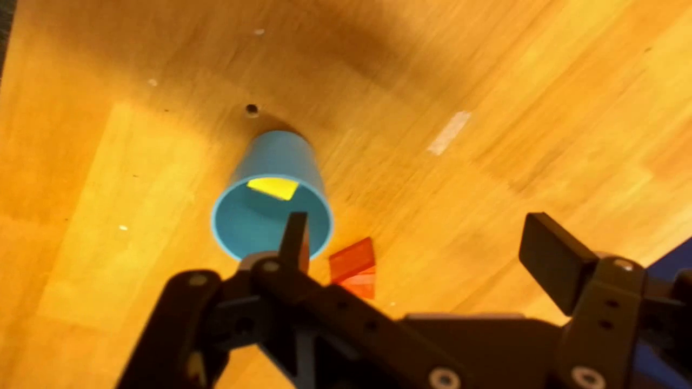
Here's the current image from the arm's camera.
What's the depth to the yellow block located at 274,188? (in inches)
11.1 in

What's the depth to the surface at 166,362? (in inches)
3.1 in

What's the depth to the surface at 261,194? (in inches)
12.1 in

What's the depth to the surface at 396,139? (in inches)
11.8 in

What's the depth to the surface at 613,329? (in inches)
3.2 in

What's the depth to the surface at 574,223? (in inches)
14.3 in

